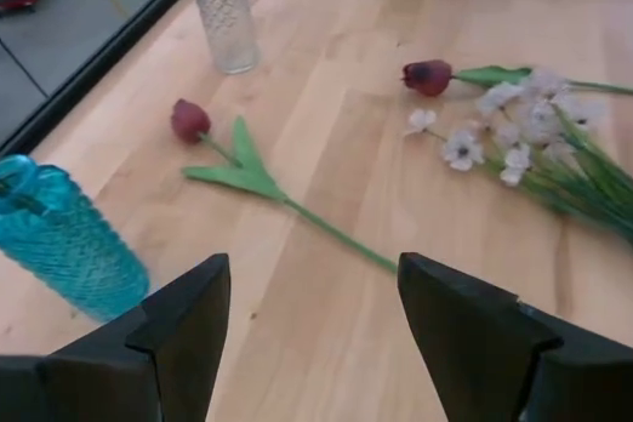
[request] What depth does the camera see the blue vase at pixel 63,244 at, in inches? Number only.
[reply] 8.7
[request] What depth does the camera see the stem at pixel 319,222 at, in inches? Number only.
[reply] 12.4
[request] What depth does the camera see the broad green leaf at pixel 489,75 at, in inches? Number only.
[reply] 14.4
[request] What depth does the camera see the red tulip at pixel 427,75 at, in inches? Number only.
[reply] 14.5
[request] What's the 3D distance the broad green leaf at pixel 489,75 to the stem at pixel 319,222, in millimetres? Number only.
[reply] 220
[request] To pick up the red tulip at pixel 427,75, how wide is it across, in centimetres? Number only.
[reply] 4.3
